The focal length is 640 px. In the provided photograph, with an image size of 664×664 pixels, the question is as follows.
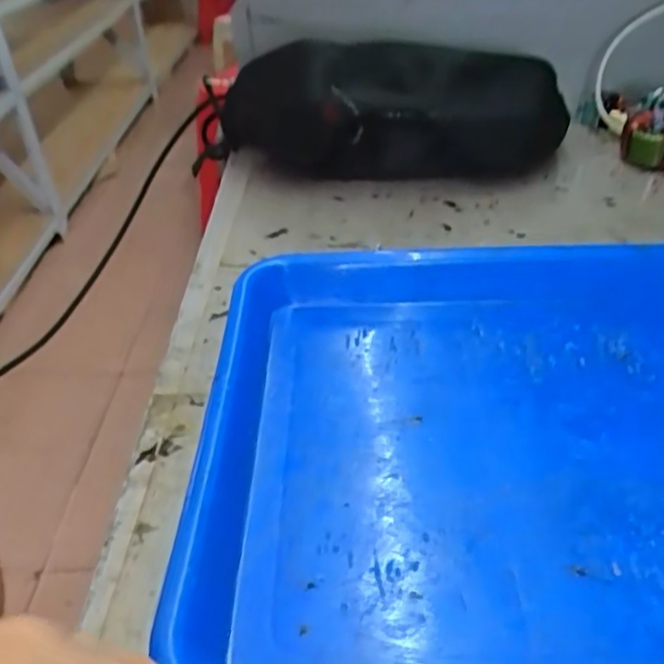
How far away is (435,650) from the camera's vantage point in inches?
8.42

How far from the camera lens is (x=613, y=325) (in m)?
0.34

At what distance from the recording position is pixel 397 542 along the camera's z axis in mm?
249

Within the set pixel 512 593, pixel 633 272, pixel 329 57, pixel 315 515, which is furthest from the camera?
pixel 329 57

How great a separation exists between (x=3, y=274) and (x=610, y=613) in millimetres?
1944

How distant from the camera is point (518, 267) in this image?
359 mm

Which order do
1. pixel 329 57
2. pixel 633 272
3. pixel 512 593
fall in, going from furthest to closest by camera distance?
pixel 329 57 → pixel 633 272 → pixel 512 593

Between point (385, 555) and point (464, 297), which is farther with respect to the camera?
point (464, 297)

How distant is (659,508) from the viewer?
0.26 meters

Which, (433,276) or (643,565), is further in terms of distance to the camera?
(433,276)

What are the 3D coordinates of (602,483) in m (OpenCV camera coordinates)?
(0.113, 0.063, 0.266)

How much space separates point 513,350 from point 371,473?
0.11 m

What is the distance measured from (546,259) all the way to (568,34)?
0.32 metres

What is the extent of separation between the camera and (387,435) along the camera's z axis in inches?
11.55

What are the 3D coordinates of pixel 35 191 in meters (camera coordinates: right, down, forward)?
(-1.017, -0.481, 2.180)

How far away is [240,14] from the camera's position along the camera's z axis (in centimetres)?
61.4

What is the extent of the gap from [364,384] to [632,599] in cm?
14.7

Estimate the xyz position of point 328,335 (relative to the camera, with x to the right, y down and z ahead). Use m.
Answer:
(-0.002, 0.002, 0.355)

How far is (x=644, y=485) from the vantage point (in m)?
0.26

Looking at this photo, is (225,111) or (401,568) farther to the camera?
(225,111)

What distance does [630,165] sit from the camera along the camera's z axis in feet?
1.61

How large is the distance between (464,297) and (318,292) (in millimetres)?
84

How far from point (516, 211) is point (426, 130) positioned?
91mm
